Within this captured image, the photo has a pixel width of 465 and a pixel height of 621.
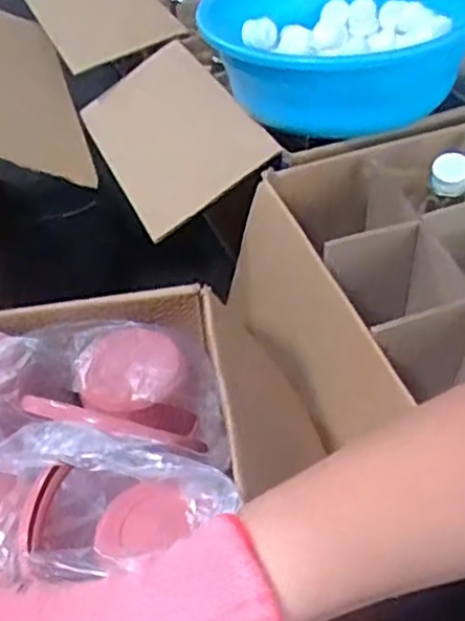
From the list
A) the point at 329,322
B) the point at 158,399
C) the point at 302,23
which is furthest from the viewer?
the point at 302,23

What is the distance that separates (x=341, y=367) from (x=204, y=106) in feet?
1.796

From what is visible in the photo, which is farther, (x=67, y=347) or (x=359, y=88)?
(x=359, y=88)

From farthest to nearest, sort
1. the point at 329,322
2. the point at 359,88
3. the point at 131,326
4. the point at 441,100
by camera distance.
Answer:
the point at 441,100, the point at 359,88, the point at 329,322, the point at 131,326

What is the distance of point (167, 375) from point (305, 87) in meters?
0.439

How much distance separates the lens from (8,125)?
104.3cm

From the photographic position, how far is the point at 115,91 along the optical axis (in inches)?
46.57

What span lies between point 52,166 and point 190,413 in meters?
0.574

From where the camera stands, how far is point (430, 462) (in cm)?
22.6

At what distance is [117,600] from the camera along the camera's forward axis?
196mm

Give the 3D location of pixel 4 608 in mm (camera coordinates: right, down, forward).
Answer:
(-68, 88, 196)

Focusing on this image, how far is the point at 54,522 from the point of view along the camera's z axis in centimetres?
51.8

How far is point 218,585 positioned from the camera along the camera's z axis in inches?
7.69

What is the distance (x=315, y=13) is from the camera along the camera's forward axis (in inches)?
42.27

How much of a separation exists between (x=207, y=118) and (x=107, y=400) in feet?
1.990

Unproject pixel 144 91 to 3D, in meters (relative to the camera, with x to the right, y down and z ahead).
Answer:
(-0.145, -0.354, 1.156)

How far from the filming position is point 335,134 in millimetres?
938

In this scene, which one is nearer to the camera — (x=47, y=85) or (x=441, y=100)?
(x=441, y=100)

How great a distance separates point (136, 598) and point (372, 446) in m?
0.095

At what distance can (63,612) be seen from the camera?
0.195 meters

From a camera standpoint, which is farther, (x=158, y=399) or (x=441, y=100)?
(x=441, y=100)

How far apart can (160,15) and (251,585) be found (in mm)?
1319

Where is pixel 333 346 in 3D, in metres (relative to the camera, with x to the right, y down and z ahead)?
(0.106, 0.038, 0.719)
